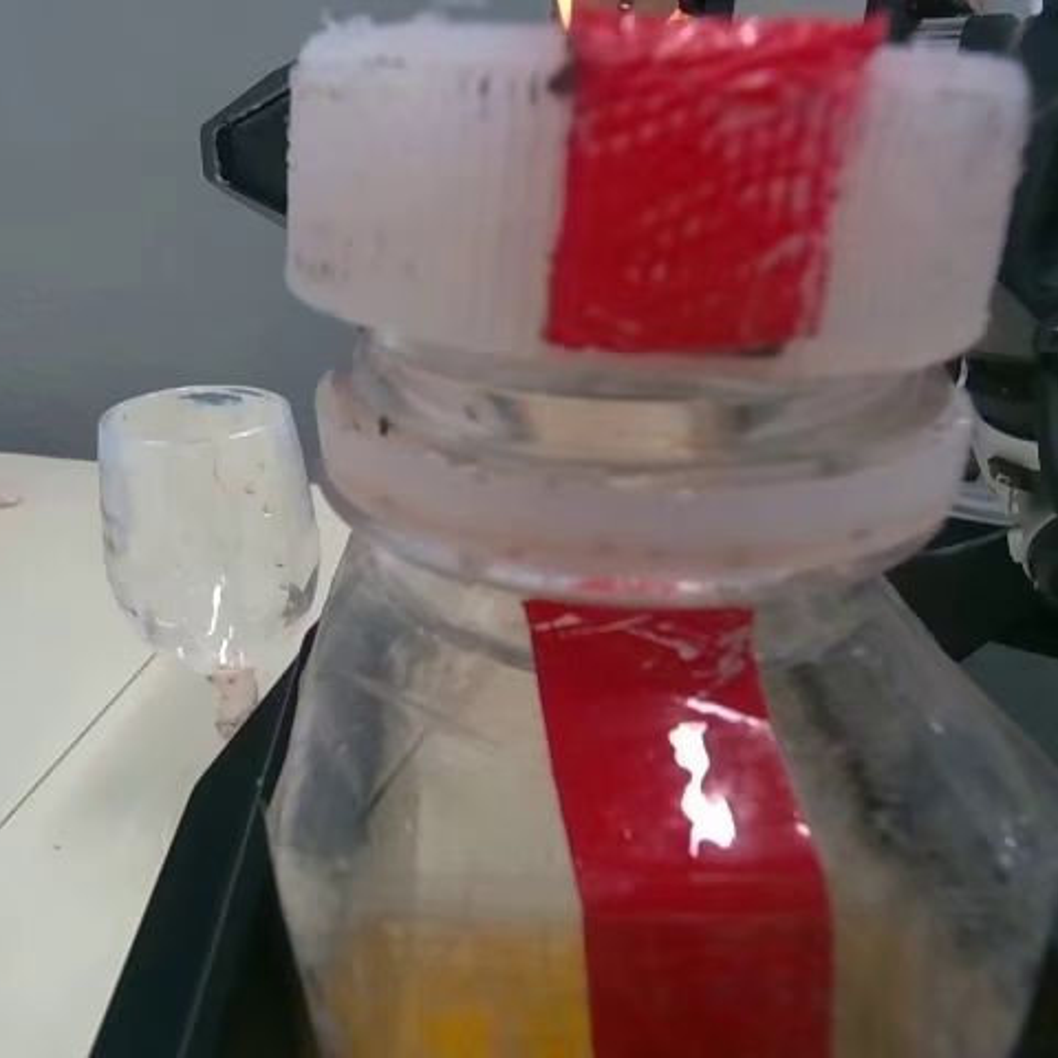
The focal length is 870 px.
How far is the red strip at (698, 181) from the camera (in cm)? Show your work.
True span ≈ 1.8 cm
Opposite edges: (567, 172), (833, 192)
Span in the image = √((833 - 567)² + (192 - 172)²) = 267 px
Distance = focal length · true span / span in the image = 870 · 1.8 / 267 = 5.9 cm
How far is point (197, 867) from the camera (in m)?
0.06
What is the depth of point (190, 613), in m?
0.27
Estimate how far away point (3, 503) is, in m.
0.62
